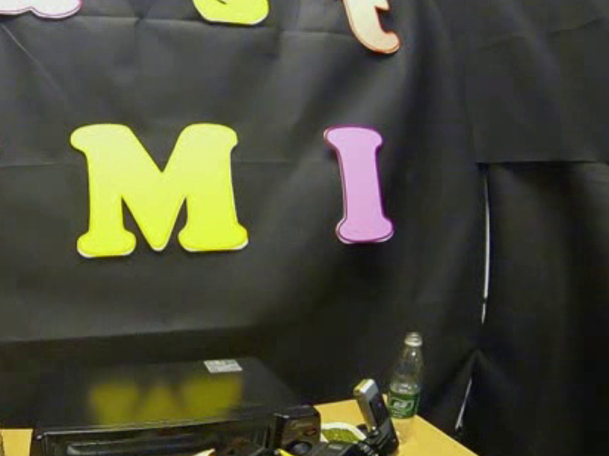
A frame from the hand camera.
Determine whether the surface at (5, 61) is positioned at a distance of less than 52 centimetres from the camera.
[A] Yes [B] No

[B] No

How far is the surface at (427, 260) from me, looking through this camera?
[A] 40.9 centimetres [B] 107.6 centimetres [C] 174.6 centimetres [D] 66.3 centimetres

[B] 107.6 centimetres

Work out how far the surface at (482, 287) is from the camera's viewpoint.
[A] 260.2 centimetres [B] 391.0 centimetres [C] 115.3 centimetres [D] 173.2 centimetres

[C] 115.3 centimetres

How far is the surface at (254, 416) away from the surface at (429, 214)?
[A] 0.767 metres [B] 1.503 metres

[A] 0.767 metres

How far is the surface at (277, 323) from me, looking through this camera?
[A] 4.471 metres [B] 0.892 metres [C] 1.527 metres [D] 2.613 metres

[B] 0.892 metres

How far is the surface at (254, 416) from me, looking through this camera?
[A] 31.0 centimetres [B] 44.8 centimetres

[B] 44.8 centimetres

